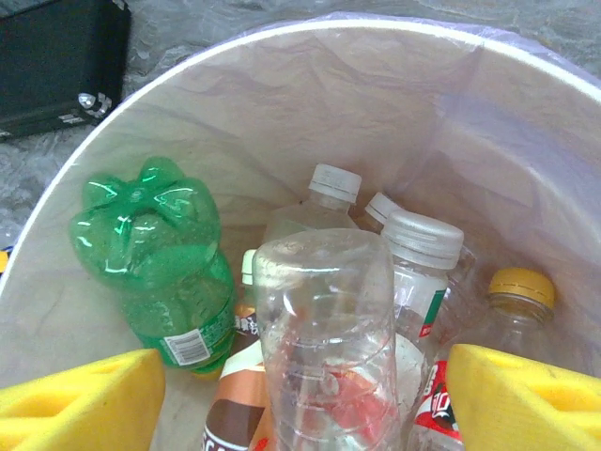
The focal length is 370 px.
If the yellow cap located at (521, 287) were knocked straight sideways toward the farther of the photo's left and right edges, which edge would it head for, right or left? left
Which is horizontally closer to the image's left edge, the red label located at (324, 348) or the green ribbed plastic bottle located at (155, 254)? the green ribbed plastic bottle
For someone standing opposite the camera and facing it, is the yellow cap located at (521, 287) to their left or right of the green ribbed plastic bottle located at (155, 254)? left
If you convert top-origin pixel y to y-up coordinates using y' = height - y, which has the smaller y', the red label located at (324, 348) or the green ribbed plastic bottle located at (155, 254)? the red label
